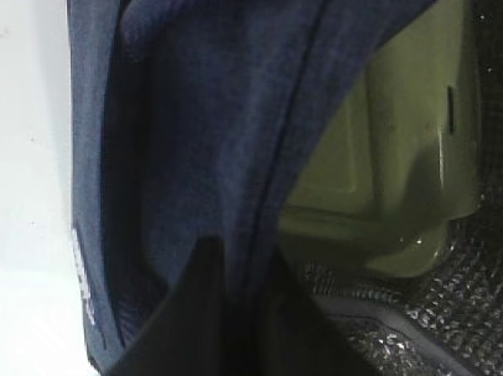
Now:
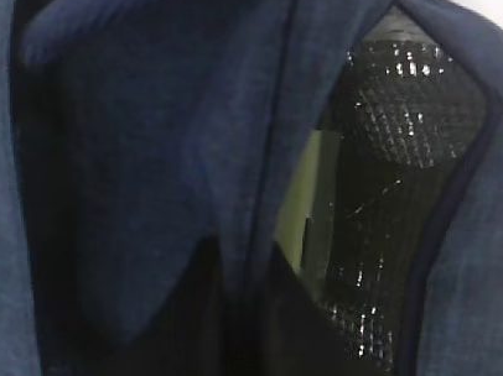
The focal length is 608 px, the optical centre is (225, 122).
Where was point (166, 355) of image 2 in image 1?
on the gripper
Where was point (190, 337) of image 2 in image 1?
on the gripper
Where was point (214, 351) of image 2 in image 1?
on the gripper
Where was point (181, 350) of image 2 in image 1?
on the gripper
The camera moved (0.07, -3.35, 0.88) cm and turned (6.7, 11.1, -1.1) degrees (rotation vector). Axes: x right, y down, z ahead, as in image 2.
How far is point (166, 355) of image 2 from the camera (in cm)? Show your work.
In image 1: it moves with the camera, so can't triangulate
Depth: about 7.8 cm
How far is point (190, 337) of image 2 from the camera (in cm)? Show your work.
In image 1: it moves with the camera, so can't triangulate
Depth: about 8.2 cm
